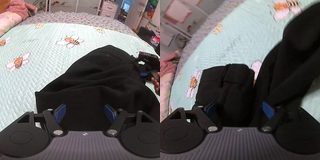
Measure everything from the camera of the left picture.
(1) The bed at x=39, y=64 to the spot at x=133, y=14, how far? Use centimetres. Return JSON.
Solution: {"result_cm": 301}
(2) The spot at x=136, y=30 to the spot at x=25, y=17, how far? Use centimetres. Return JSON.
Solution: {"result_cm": 225}
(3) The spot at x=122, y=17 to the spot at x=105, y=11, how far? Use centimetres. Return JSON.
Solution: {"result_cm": 213}
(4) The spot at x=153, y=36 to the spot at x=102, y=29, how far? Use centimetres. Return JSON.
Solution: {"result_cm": 134}
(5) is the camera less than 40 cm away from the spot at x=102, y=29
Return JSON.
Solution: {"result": false}
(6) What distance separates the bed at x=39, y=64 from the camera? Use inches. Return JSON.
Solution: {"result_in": 15}
